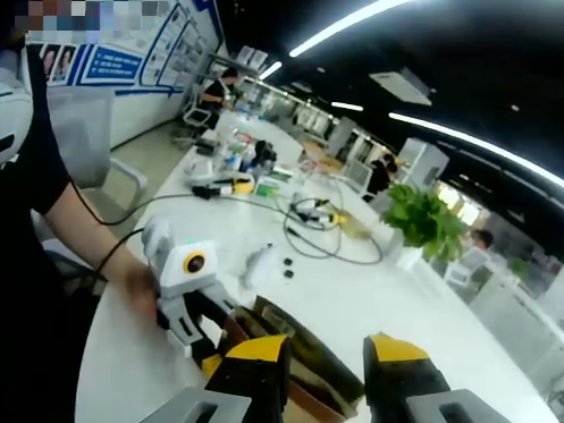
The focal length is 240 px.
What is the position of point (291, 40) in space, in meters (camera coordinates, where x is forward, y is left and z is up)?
(4.195, -0.018, 3.648)

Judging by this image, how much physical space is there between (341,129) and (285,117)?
148.0cm

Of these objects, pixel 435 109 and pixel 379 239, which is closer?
pixel 379 239

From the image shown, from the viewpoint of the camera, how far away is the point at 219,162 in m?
0.825

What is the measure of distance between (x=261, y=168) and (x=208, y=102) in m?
3.289

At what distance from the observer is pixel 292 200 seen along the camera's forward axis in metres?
0.987

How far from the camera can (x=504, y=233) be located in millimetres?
3536

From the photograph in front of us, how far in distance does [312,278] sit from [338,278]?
3.41 inches

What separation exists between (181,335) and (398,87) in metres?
4.461

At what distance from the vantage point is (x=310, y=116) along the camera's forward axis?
19.239 ft

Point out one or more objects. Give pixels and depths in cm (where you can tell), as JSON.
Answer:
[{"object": "white table", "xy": [134, 377]}, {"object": "brown mask box", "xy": [301, 356], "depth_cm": 15.6}, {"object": "plant", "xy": [428, 218], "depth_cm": 70.6}]

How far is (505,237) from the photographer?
3494 millimetres

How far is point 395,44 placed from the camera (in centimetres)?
256.0

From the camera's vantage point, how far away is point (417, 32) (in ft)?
6.537

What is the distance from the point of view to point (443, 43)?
1858mm

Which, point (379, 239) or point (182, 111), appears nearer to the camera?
point (379, 239)

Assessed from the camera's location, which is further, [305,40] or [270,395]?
[305,40]

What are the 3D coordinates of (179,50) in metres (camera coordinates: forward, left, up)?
(3.206, 1.884, 2.760)
